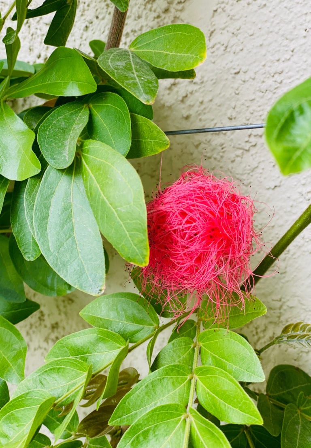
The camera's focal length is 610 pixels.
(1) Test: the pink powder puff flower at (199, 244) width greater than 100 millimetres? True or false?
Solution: False
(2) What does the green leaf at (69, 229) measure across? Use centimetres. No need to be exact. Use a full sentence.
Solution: The true width of the green leaf at (69, 229) is 3 centimetres.
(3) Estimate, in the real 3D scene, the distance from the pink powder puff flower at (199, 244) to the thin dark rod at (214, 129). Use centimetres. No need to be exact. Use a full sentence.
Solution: The direct distance between the pink powder puff flower at (199, 244) and the thin dark rod at (214, 129) works out to 8 centimetres.
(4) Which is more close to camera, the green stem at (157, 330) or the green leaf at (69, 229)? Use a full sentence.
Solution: Depth-wise, of the green stem at (157, 330) and the green leaf at (69, 229), the nearer is the green leaf.
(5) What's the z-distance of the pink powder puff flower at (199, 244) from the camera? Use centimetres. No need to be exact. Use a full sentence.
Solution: The camera sees the pink powder puff flower at (199, 244) at a depth of 31 centimetres.
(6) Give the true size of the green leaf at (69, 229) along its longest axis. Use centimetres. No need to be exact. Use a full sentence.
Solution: Based on the photo, the length of the green leaf at (69, 229) is estimated at 7 centimetres.
